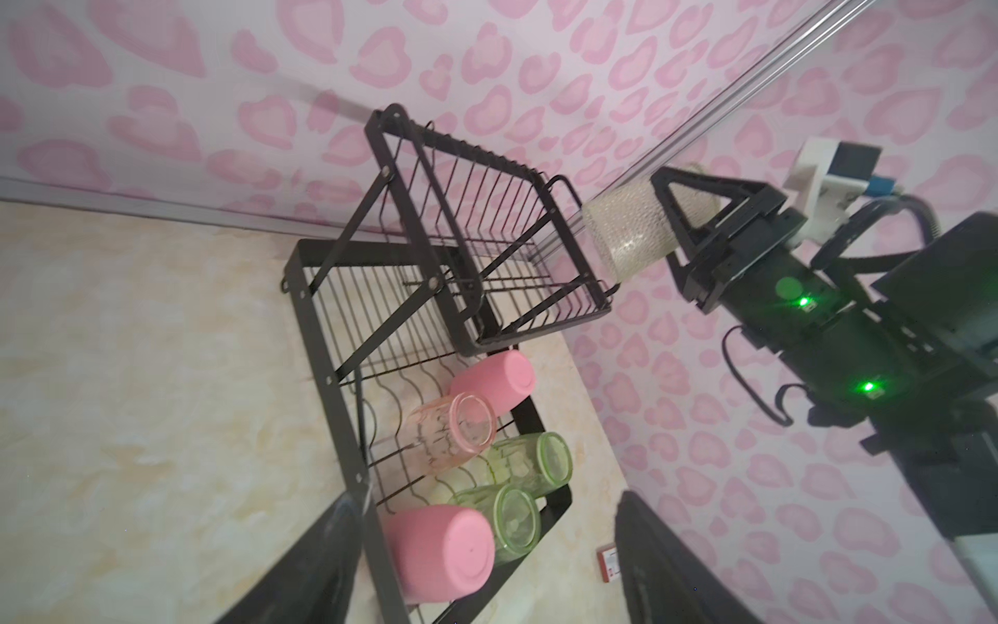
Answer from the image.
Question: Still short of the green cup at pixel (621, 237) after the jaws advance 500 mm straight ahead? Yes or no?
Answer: no

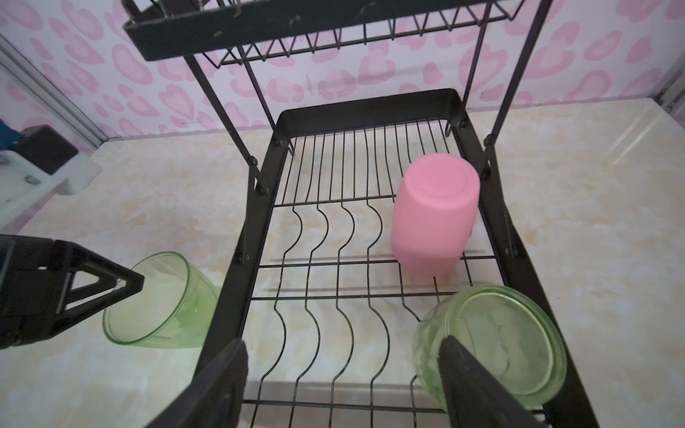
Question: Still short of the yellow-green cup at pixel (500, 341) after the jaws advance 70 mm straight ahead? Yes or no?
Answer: no

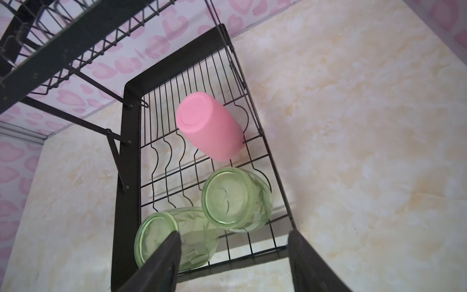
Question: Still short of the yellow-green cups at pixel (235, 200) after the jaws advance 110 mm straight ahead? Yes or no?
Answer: no

